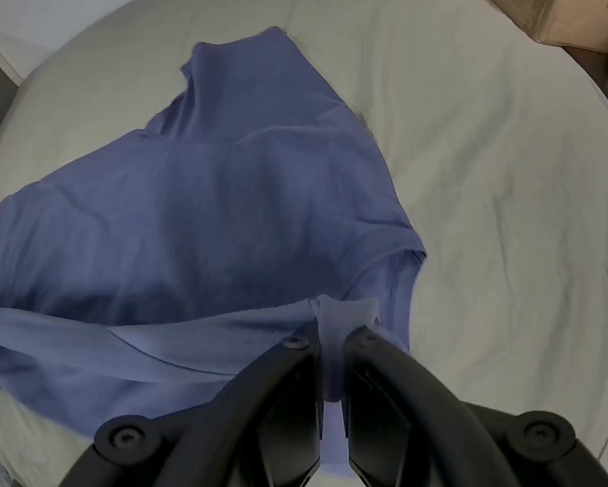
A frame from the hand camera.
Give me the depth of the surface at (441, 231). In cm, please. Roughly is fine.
Its depth is about 20 cm.

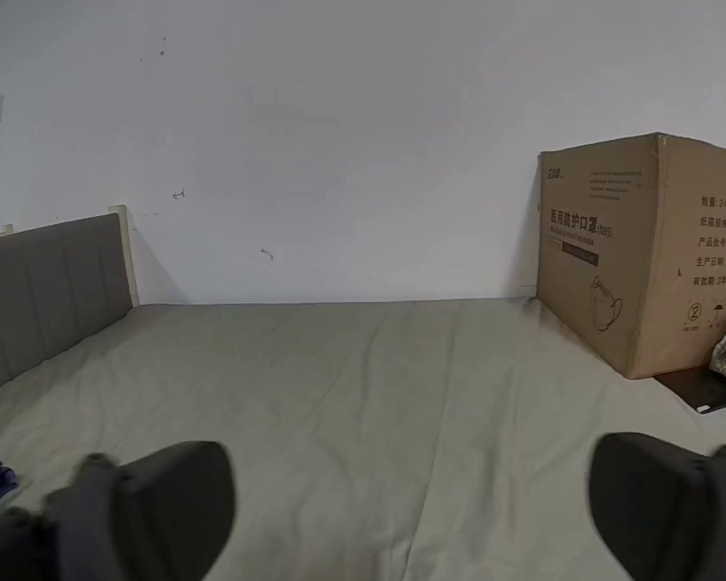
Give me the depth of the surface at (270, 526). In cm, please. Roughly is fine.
Its depth is about 37 cm.

